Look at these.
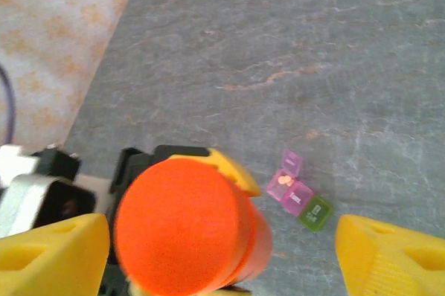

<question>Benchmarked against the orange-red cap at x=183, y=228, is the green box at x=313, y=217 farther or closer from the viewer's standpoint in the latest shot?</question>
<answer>farther</answer>
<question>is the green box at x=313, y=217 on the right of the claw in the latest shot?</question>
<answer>yes</answer>
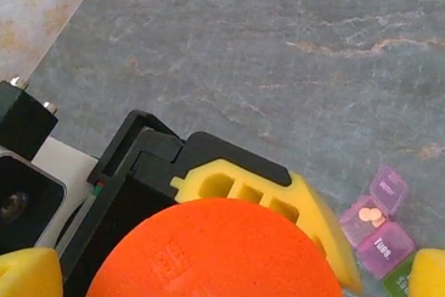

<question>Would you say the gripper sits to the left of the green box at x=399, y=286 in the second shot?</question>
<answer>yes</answer>
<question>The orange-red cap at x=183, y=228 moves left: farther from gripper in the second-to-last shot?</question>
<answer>yes</answer>
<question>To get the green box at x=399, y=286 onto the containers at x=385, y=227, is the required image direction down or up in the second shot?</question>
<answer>up</answer>
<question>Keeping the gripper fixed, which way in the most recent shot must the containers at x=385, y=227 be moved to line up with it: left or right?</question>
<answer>left</answer>
